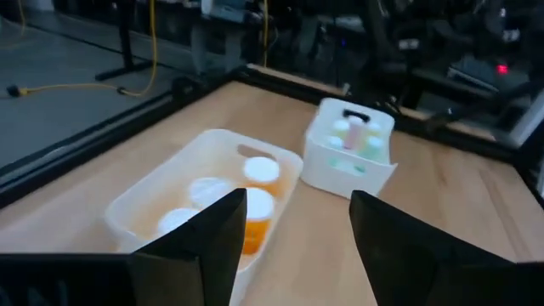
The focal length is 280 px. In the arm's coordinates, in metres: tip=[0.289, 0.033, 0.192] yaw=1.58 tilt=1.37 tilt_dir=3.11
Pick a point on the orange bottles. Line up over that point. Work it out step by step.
Orange bottles: at (255, 204)
Where the gripper would land: below the picture
Error right in the picture ≈ -0.008 m
Error up in the picture ≈ 0.141 m
Picture right, in the arm's axes = (cos(yaw), sin(yaw)) = (cos(1.58), sin(1.58)) = (-0.009, 1.000)
Picture up, in the arm's axes = (-sin(yaw), cos(yaw)) = (-1.000, -0.009)
Move = error right · picture right + error up · picture up = -0.008 · (-0.009, 1.000) + 0.141 · (-1.000, -0.009) = (-0.141, -0.009) m
Goal = tip + move = (0.289, 0.033) + (-0.141, -0.009) = (0.148, 0.024) m
Length of the move = √((-0.141)² + (-0.009)²) = 0.141 m
Lined up already (within 0.02 m)? 0.141 ≥ 0.02, so no
